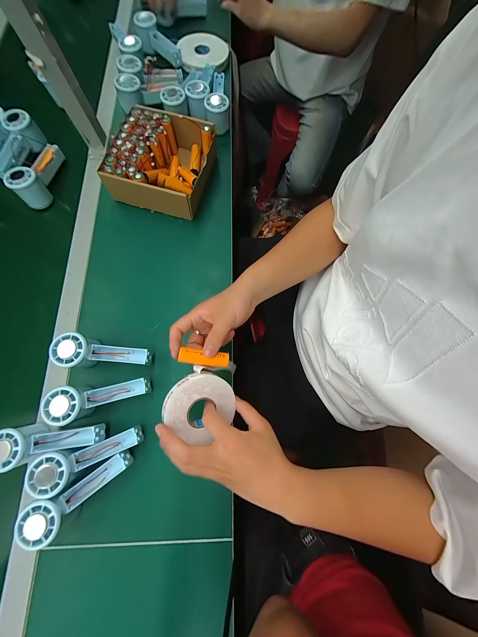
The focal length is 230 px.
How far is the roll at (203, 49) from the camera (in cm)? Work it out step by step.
Opposite edges: (177, 46), (228, 46)
Actual size: about 14.2 cm
Size in the image = 228 - 177 = 51 px
Depth = focal length * actual size / size in the image = 230 * 14.2 / 51 = 64.0 cm
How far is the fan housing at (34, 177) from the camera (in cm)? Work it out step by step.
Opposite edges: (7, 188), (62, 152)
Actual size: about 14.0 cm
Size in the image = sqrt((62 - 7)^2 + (188 - 152)^2) = 66 px
Depth = focal length * actual size / size in the image = 230 * 14.0 / 66 = 48.8 cm
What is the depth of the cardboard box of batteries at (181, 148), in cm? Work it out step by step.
Opposite edges: (108, 148), (210, 176)
Actual size: about 23.0 cm
Size in the image = sqrt((210 - 108)^2 + (176 - 148)^2) = 106 px
Depth = focal length * actual size / size in the image = 230 * 23.0 / 106 = 49.9 cm
